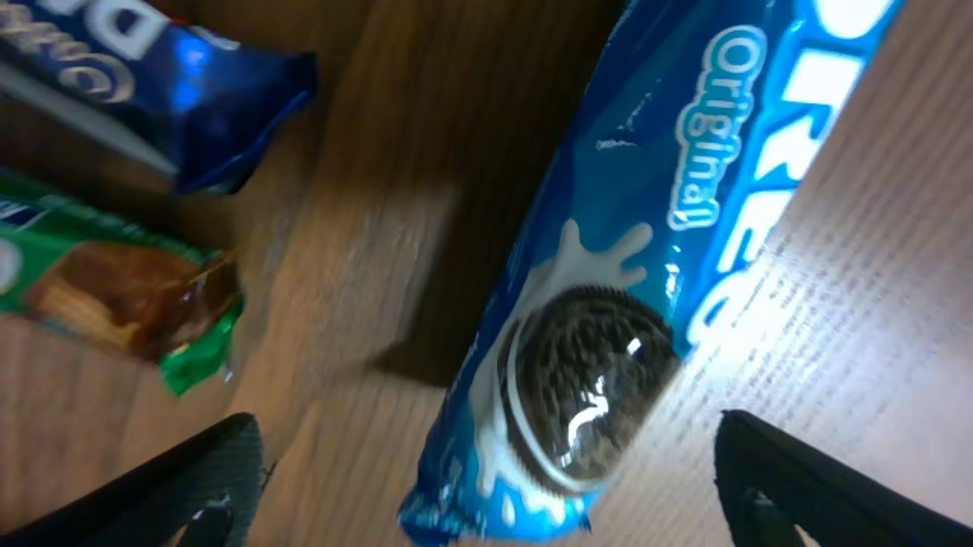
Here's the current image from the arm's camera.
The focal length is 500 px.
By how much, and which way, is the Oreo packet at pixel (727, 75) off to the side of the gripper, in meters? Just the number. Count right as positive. 0.040
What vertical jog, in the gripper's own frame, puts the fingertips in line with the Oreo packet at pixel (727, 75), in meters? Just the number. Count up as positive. 0.067
